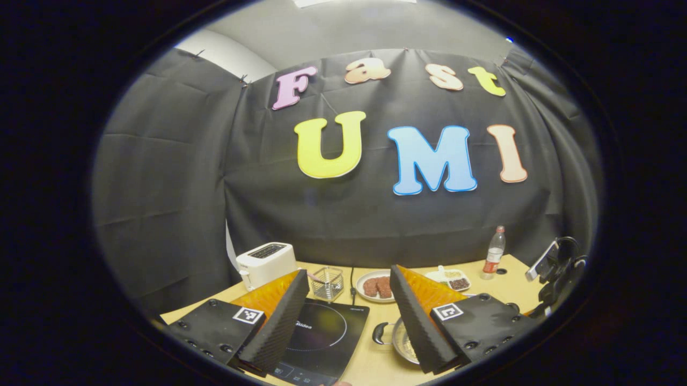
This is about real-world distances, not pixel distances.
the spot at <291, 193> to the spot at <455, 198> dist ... 72.1 centimetres
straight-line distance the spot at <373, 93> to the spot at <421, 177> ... 52.0 centimetres
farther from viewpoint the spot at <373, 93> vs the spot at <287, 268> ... the spot at <373, 93>
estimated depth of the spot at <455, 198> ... 59.5 centimetres
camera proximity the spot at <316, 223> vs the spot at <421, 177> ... the spot at <421, 177>
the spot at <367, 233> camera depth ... 69.4 centimetres
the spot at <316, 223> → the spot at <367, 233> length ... 23.3 centimetres
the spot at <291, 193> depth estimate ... 77.3 centimetres
